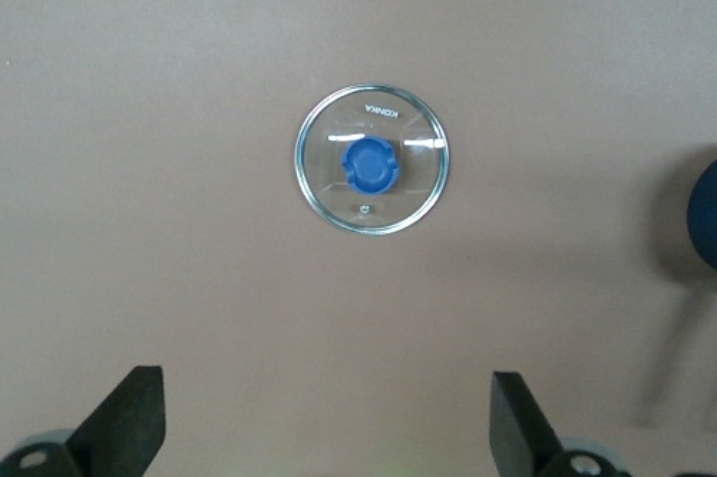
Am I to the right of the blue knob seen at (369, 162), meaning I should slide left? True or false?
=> false
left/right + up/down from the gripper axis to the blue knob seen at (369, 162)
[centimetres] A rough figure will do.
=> right 2 and up 6
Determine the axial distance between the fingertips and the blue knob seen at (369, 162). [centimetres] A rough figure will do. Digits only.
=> 42
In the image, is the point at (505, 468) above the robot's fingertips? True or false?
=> false
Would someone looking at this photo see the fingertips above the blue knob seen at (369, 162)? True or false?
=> false
